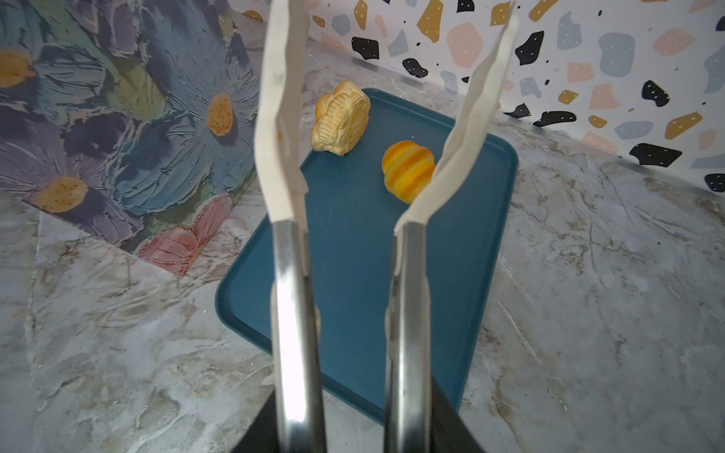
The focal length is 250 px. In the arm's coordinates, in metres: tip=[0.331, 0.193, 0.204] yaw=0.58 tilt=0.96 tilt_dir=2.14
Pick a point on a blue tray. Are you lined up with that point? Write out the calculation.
Blue tray: pixel (353, 242)
Spot straight below the gripper: (349, 370)
Error right in the picture ≈ 0.003 m
Error up in the picture ≈ 0.127 m
Picture right, in the arm's axes = (cos(yaw), sin(yaw)) = (cos(0.58), sin(0.58)) = (0.836, 0.548)
Picture up, in the arm's axes = (-sin(yaw), cos(yaw)) = (-0.548, 0.836)
Move = error right × picture right + error up × picture up = 0.003 × (0.836, 0.548) + 0.127 × (-0.548, 0.836) = (-0.067, 0.108) m
Goal = tip + move = (0.331, 0.193) + (-0.067, 0.108) = (0.264, 0.301) m
Distance to move = √((-0.067)² + 0.108²) = 0.127 m
Lined up (within 0.02 m)? 0.127 ≥ 0.02, so no
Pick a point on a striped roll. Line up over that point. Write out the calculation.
Striped roll: pixel (408, 170)
Spot straight below the gripper: (349, 370)
Error right in the picture ≈ 0.066 m
Error up in the picture ≈ 0.194 m
Picture right, in the arm's axes = (cos(yaw), sin(yaw)) = (cos(0.58), sin(0.58)) = (0.836, 0.548)
Picture up, in the arm's axes = (-sin(yaw), cos(yaw)) = (-0.548, 0.836)
Move = error right × picture right + error up × picture up = 0.066 × (0.836, 0.548) + 0.194 × (-0.548, 0.836) = (-0.051, 0.198) m
Goal = tip + move = (0.331, 0.193) + (-0.051, 0.198) = (0.280, 0.391) m
Distance to move = √((-0.051)² + 0.198²) = 0.204 m
Lined up already (within 0.02 m)? 0.204 ≥ 0.02, so no
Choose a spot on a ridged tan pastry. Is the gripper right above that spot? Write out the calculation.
Ridged tan pastry: pixel (341, 119)
Spot straight below the gripper: (349, 370)
Error right in the picture ≈ -0.014 m
Error up in the picture ≈ 0.242 m
Picture right, in the arm's axes = (cos(yaw), sin(yaw)) = (cos(0.58), sin(0.58)) = (0.836, 0.548)
Picture up, in the arm's axes = (-sin(yaw), cos(yaw)) = (-0.548, 0.836)
Move = error right × picture right + error up × picture up = -0.014 × (0.836, 0.548) + 0.242 × (-0.548, 0.836) = (-0.144, 0.195) m
Goal = tip + move = (0.331, 0.193) + (-0.144, 0.195) = (0.187, 0.388) m
Distance to move = √((-0.144)² + 0.195²) = 0.242 m
Lined up (within 0.02 m)? 0.242 ≥ 0.02, so no
